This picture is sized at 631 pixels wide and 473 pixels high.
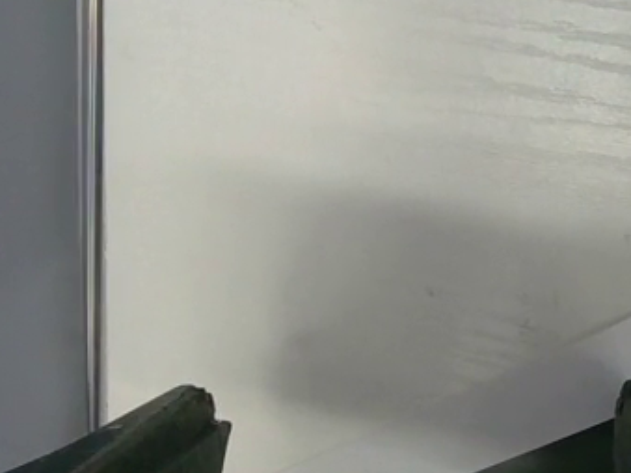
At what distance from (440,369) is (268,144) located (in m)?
0.056

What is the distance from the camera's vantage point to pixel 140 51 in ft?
0.577

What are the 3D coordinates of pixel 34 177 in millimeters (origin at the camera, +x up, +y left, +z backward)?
(13, 63, -197)

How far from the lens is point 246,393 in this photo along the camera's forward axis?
0.587 feet

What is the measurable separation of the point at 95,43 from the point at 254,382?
0.078 meters

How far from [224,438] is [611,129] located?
3.57 inches

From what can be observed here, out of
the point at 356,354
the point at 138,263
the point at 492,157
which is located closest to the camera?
the point at 492,157

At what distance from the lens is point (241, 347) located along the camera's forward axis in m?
0.177

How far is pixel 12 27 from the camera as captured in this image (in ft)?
0.626

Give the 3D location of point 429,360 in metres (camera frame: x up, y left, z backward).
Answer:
(-0.024, -0.022, -0.156)

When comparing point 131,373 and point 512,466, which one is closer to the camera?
point 512,466

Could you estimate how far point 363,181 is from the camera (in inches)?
6.13

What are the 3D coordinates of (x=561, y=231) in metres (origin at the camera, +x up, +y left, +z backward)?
(0.001, -0.043, -0.138)

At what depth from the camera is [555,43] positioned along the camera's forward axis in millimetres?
134

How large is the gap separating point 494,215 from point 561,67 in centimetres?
2.8

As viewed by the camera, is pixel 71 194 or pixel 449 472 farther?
pixel 71 194

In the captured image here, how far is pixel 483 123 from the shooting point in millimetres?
142

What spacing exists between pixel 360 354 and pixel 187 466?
0.149 feet

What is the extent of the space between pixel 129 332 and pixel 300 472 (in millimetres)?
51

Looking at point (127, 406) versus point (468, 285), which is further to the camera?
point (127, 406)

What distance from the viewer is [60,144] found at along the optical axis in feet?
0.632

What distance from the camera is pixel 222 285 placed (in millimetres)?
177

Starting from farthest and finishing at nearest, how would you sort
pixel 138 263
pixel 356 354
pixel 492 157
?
pixel 138 263 → pixel 356 354 → pixel 492 157
